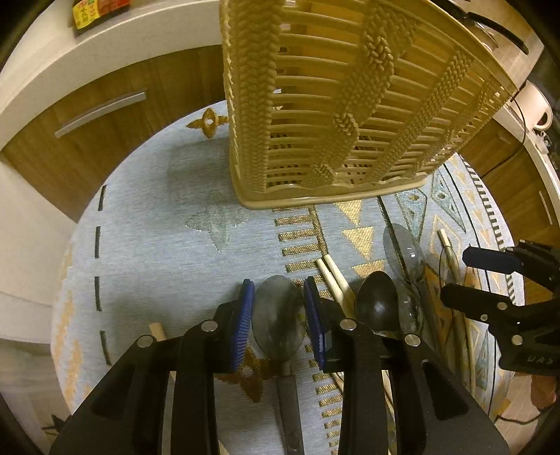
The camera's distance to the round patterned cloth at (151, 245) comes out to 11.5 cm.
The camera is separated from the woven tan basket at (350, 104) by 6.5 cm.
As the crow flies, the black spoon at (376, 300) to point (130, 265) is 14.6 cm.
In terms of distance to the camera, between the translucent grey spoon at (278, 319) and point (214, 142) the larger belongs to point (214, 142).
